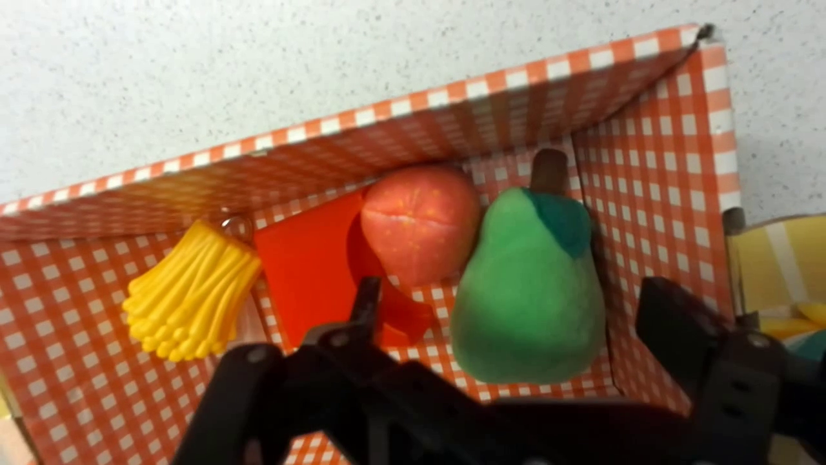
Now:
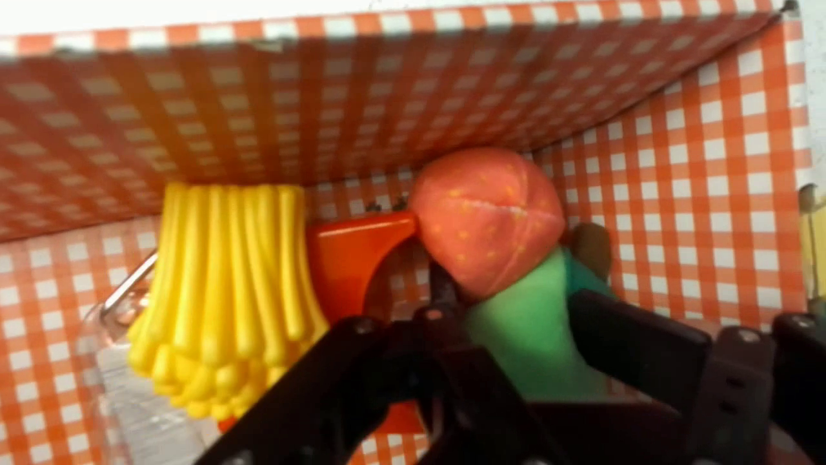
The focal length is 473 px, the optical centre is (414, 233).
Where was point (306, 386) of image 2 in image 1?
on the gripper
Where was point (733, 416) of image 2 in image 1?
on the gripper
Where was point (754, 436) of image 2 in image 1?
on the gripper
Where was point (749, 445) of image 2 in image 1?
on the gripper
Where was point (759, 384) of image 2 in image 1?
on the gripper
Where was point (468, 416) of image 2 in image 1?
on the gripper
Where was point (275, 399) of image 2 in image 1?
on the gripper
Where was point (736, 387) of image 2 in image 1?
on the gripper
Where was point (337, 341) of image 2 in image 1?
on the gripper
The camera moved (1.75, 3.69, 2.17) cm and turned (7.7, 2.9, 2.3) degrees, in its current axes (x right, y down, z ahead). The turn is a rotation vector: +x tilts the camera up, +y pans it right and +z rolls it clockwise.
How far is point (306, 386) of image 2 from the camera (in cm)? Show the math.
Same point in image 1: it moves with the camera, so can't triangulate
Depth by eye ≈ 9.7 cm
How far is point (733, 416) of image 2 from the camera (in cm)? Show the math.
Same point in image 1: it moves with the camera, so can't triangulate
Depth by eye ≈ 8.4 cm
